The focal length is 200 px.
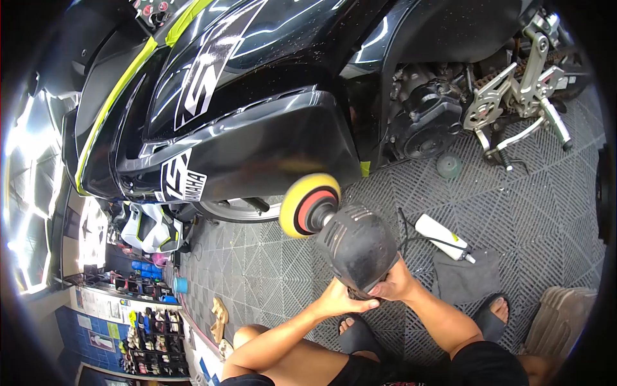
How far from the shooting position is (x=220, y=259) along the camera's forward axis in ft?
4.91

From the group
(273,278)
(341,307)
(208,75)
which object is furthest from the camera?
(273,278)

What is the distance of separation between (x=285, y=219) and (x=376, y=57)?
0.680 ft

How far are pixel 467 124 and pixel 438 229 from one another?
0.33 metres

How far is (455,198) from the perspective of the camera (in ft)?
1.63

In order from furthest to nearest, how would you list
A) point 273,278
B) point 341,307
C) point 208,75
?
point 273,278 > point 341,307 > point 208,75

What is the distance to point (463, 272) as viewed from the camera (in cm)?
39.3

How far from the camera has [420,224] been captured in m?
0.52

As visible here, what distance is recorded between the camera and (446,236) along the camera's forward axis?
442 mm

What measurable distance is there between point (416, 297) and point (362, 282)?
0.16 meters

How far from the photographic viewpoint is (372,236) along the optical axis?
0.18 m

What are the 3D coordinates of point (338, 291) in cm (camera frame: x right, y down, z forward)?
(5.2, 17.1, 31.5)

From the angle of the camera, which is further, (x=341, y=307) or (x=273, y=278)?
(x=273, y=278)

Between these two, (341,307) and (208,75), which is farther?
(341,307)

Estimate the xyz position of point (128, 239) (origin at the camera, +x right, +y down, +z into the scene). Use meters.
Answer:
(-2.306, 0.586, 1.671)

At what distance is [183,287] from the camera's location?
7.564 feet

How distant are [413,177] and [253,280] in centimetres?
103.5

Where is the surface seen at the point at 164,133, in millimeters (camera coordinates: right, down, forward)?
(-184, -75, 193)

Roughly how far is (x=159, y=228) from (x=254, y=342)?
2.11 m

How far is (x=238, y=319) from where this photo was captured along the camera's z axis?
3.725ft

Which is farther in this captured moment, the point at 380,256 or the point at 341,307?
the point at 341,307

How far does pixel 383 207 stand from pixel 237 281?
109.7cm

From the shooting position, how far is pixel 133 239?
1668 mm
